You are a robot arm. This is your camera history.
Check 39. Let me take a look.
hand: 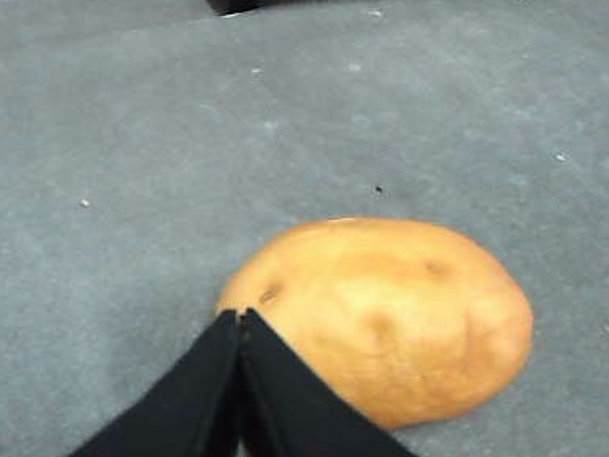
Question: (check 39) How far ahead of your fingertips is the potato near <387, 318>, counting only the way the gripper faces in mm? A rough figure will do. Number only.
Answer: 64

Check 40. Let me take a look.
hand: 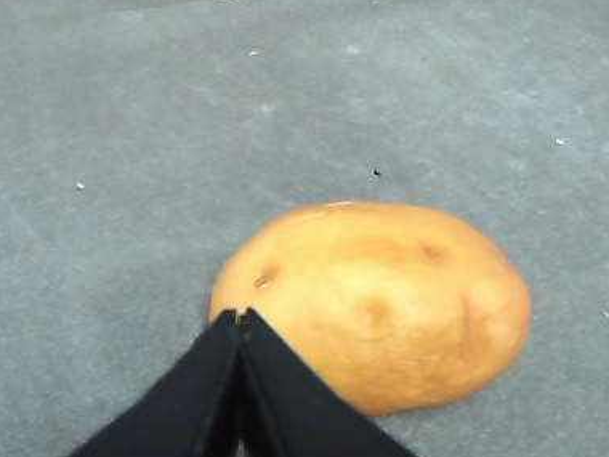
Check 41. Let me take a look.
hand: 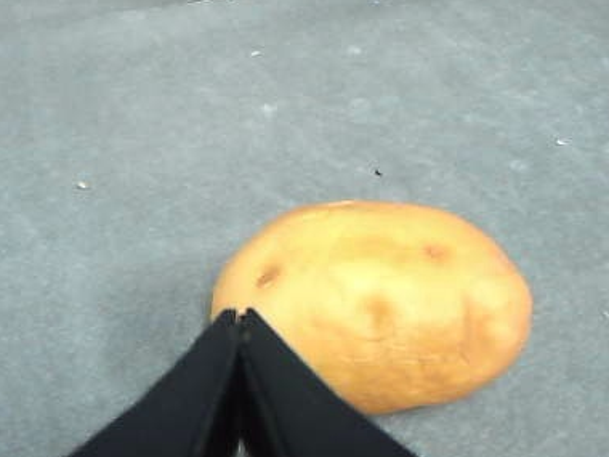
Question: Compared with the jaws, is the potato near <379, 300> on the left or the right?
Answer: right

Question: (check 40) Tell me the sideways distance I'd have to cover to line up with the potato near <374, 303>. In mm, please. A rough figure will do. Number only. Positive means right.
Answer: 35

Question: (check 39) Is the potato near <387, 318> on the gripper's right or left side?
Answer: right

